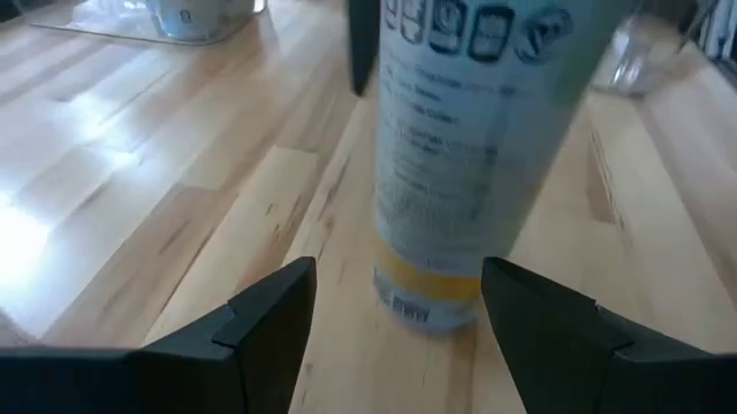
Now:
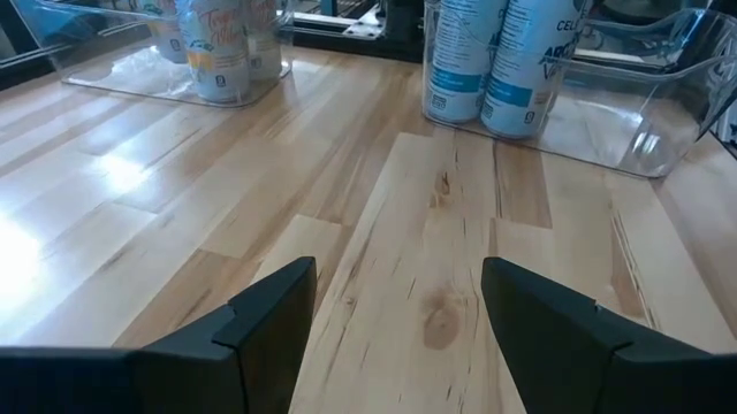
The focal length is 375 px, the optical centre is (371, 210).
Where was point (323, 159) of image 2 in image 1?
[298, 92]
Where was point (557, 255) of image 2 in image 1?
hidden
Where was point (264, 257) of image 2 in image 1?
[241, 187]
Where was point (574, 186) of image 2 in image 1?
hidden
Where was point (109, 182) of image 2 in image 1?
[80, 126]
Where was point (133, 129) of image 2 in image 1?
[101, 72]
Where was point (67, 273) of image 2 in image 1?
[46, 211]
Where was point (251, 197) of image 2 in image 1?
[227, 132]
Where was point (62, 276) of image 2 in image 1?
[42, 215]
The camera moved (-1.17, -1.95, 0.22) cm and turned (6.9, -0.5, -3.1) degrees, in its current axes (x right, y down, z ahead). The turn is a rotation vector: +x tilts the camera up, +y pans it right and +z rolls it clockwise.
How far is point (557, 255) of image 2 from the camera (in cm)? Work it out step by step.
Same point in image 1: hidden, so can't triangulate
Depth by eye ≈ 23.9 cm
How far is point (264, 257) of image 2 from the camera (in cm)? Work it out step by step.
Same point in image 1: (241, 187)
Lens distortion: small
With the camera's turn undone = (241, 187) rotated by (-6.9, 0.5, 3.1) degrees = (245, 225)
Parallax in y = 225 - 257 = -32 px
Pixels from centre = 225 - 210 = 15 px
Depth = (focal length · move down - pixels from centre · move ahead) / parallax = (375 · (-1.95) - 15 · 0.22) / (-32) = (-731.25 - 3.3) / (-32) = -734.55 / (-32) = 23.0 cm
